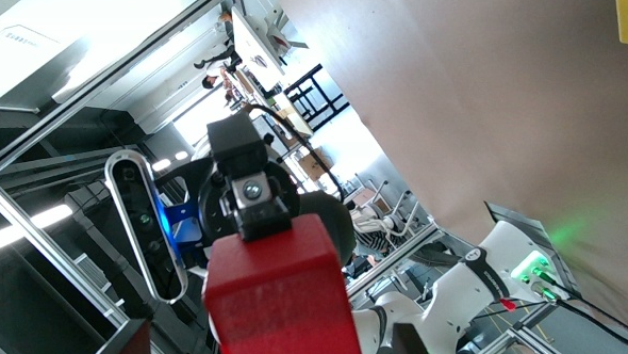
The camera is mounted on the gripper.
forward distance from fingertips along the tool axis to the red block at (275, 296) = 3.3 centimeters.
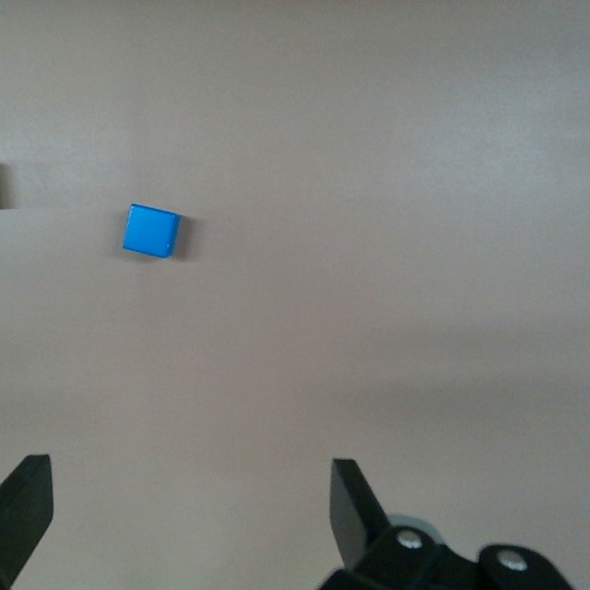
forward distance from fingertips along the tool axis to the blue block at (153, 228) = 36.2 centimeters.
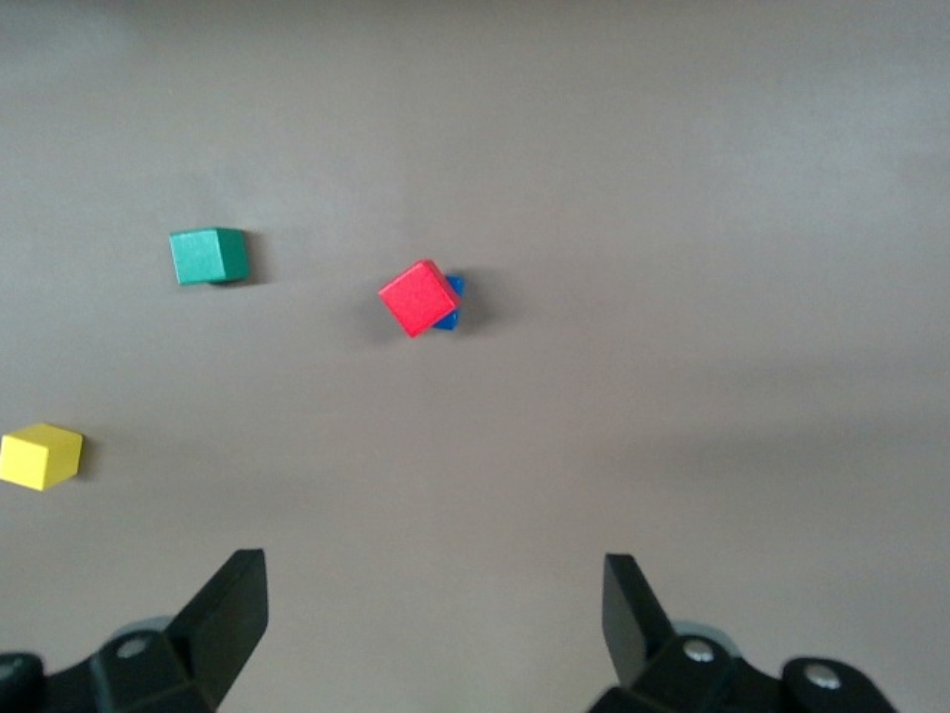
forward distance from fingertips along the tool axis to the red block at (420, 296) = 32.8 centimeters.
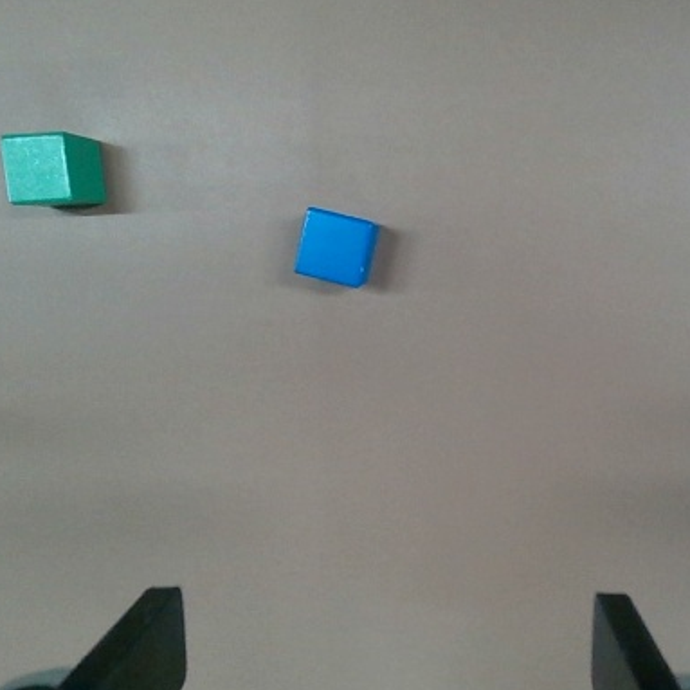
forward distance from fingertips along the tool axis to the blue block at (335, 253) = 36.0 centimeters.
